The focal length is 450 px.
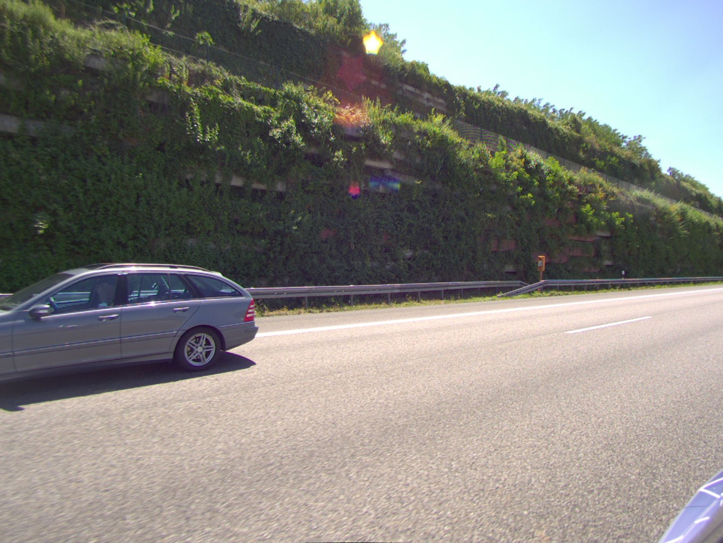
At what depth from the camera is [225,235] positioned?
1602cm

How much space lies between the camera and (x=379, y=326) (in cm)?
1090

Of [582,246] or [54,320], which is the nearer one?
[54,320]

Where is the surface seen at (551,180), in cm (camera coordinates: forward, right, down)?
(3327, 1402, -648)

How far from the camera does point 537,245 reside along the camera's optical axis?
99.3 ft

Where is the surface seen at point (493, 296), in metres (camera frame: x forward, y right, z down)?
(21.01, 6.16, 1.11)

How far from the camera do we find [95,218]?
13.2 metres

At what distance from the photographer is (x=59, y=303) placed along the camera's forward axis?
17.9 ft

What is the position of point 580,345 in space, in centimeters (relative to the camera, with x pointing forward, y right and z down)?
(861, 416, 134)

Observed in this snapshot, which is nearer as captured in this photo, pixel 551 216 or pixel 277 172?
pixel 277 172

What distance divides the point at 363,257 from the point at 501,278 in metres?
10.9

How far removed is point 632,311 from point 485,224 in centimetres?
1250

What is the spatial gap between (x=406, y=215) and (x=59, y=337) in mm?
17962

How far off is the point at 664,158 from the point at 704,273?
23762mm

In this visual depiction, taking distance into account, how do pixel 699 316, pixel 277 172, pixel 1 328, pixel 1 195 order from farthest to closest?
1. pixel 277 172
2. pixel 699 316
3. pixel 1 195
4. pixel 1 328

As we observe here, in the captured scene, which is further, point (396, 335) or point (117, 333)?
point (396, 335)

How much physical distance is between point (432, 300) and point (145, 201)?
37.8 ft

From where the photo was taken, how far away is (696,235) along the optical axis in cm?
5872

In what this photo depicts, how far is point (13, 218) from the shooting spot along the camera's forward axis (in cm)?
1205

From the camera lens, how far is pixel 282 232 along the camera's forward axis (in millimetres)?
17004

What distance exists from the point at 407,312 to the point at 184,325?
29.6 feet

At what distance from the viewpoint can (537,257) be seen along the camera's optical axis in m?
30.5

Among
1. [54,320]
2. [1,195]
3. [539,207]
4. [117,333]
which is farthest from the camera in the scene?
[539,207]
